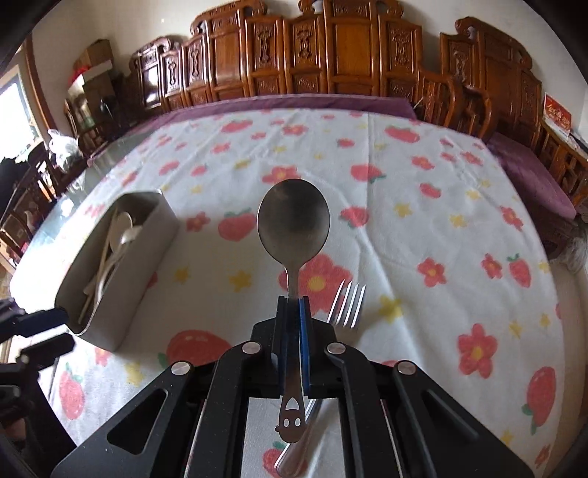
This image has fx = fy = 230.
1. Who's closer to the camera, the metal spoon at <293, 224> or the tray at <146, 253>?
metal spoon
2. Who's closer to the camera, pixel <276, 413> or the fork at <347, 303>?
pixel <276, 413>
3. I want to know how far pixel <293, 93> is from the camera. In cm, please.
100.8
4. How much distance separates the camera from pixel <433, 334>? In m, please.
0.166
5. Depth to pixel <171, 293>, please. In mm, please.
222
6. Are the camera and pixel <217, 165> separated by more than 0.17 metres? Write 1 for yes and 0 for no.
1
